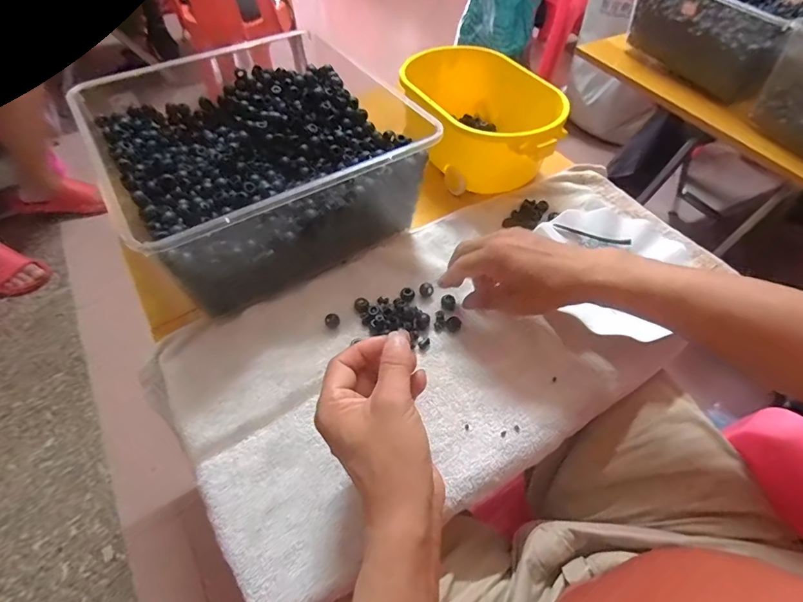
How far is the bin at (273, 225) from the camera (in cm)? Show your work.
Edge pixels: (118, 236), (437, 120)
Physical span ≈ 38.5 cm
Span in the image = √((437 − 118)² + (236 − 120)²) = 339 px
Focal length ≈ 430 px
Depth = focal length × physical span ÷ span in the image = 430 × 38.5 ÷ 339 = 48.8 cm
